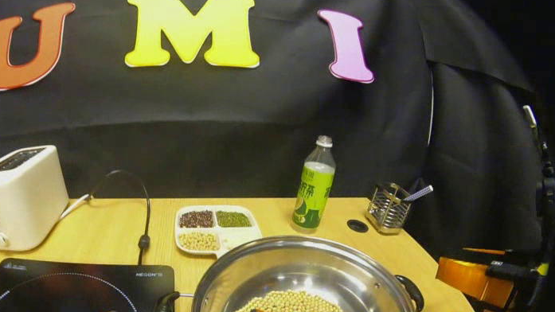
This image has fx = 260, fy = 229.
| front-most of the surface at (76, 209), the surface at (146, 134) | the surface at (76, 209) |
| front-most of the surface at (130, 282), the surface at (306, 169) | the surface at (130, 282) |
| front-most of the surface at (304, 44), the surface at (49, 216) | the surface at (49, 216) |
| d(the surface at (76, 209), the surface at (49, 216)) | 9.8 cm |
| camera range to the surface at (301, 245) | 31.6 cm |
